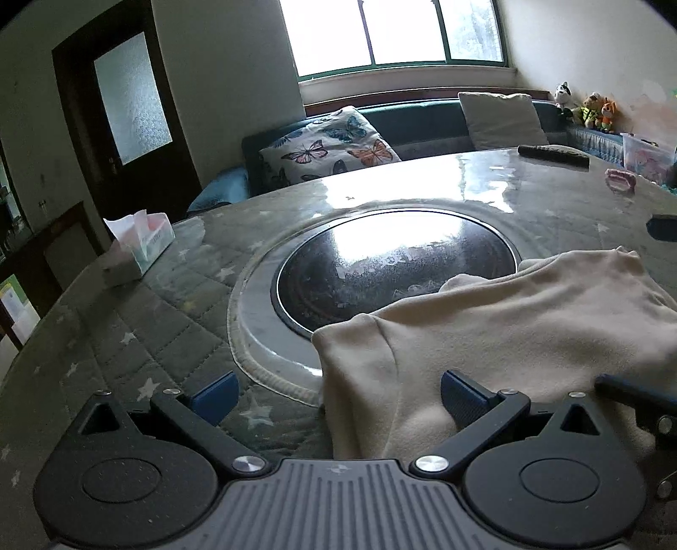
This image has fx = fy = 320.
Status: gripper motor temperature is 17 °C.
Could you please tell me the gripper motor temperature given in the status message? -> It is 17 °C.
I need the depth offset of the glossy tabletop @ column 423, row 186 relative to the dark round inset @ column 397, row 262, please. Roughly is fine. -> 0.15 m
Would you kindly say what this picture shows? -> It shows a robot gripper close to a beige cloth on a table in a living room, with a sofa and a window in the background.
Give me the range from the camera to pixel column 91, row 379. Roughly is fine. -> 0.23 m
Along the viewing direction, how far away is pixel column 439, row 302? Roughly is fine. -> 0.19 m
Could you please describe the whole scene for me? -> A gripper is positioned over a table with a quilted, star-patterned cover and a dark round panel in its middle, and a piece of beige cloth lies in front of it. A tissue box and a few small items are also on the table. Behind it are a sofa with cushions, some plush toys, a bright window and a dark door with a frosted glass pane.
